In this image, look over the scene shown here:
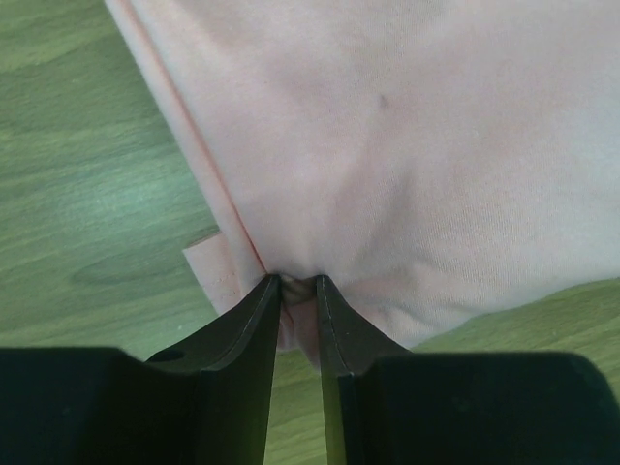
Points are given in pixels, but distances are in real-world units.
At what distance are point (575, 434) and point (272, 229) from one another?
124mm

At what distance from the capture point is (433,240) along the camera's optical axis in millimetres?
145

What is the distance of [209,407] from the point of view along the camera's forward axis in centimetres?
5.5

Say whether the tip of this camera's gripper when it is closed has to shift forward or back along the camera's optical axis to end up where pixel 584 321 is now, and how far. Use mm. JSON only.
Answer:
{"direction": "forward", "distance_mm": 28}

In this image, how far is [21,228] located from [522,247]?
19.4 centimetres

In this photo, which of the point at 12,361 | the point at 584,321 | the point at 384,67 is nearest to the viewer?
the point at 12,361

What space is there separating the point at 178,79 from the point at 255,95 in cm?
2.7

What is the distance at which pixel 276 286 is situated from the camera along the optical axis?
0.452 ft

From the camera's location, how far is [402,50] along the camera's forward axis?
0.136 m

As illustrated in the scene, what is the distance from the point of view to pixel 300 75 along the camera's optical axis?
0.448 feet

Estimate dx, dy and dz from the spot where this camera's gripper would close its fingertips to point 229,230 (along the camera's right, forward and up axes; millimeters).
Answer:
(-26, -1, 21)

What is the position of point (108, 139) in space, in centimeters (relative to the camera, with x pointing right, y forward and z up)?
(-7.7, 14.2, 3.7)

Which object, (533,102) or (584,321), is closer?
(533,102)

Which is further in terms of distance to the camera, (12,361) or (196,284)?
(196,284)

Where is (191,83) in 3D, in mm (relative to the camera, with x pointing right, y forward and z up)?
(-43, 133, 54)

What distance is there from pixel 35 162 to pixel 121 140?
3.3 centimetres

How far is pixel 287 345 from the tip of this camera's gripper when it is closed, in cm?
3.1

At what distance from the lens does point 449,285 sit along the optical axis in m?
0.149

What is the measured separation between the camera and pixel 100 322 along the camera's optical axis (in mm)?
156

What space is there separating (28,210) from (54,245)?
16mm

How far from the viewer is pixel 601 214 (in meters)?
0.147

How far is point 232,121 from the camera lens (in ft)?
0.452

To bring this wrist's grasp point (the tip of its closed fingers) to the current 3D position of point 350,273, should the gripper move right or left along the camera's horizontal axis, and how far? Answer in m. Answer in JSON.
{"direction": "right", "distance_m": 0.021}

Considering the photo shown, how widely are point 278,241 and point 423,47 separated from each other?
8.9 centimetres

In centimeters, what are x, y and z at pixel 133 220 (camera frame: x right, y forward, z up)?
(-7.1, 14.9, 0.7)

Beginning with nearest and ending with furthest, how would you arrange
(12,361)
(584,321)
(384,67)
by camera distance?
1. (12,361)
2. (384,67)
3. (584,321)

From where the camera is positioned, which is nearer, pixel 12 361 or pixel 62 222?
pixel 12 361
